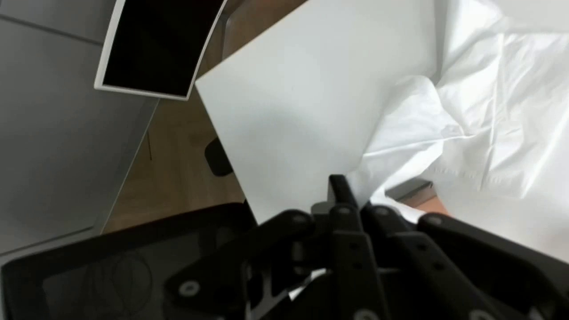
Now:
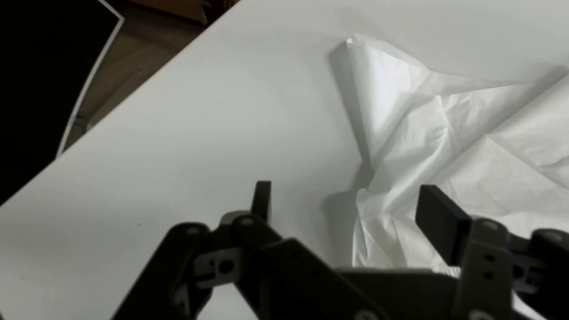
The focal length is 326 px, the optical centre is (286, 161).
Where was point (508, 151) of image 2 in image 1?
[537, 78]
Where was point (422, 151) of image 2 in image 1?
[476, 67]
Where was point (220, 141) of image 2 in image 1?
[349, 44]
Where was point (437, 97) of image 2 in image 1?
[500, 34]
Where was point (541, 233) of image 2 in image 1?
on the gripper
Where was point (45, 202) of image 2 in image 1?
[242, 65]
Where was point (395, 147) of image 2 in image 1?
[458, 62]
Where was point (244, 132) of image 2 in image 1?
[366, 40]
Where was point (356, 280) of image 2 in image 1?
on the gripper
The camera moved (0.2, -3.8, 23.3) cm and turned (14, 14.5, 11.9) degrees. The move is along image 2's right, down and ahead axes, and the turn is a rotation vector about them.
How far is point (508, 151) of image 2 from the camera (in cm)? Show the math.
In image 1: (537, 78)
Lens distortion: small
Without the rotation = (537, 78) rotated by (-14, -14.5, -11.9) degrees = (408, 131)
Shift in x = 408 − 508 = -100 px
Pixels from centre = 408 − 286 = 122 px
Depth = (focal length × move right − pixels from centre × move ahead) ÷ shift = (326 × 0.2 − 122 × 23.3) ÷ (-100) = (65.2 − 2842.6) ÷ (-100) = -2777.4 ÷ (-100) = 27.8 cm
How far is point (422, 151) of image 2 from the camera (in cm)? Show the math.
In image 1: (476, 67)
Lens distortion: small
Without the rotation = (476, 67) rotated by (-14, -14.5, -11.9) degrees = (360, 130)
Shift in x = 360 − 422 = -62 px
Pixels from centre = 360 − 286 = 74 px
Depth = (focal length × move right − pixels from centre × move ahead) ÷ shift = (326 × 0.2 − 74 × 23.3) ÷ (-62) = (65.2 − 1724.2) ÷ (-62) = -1659 ÷ (-62) = 26.8 cm
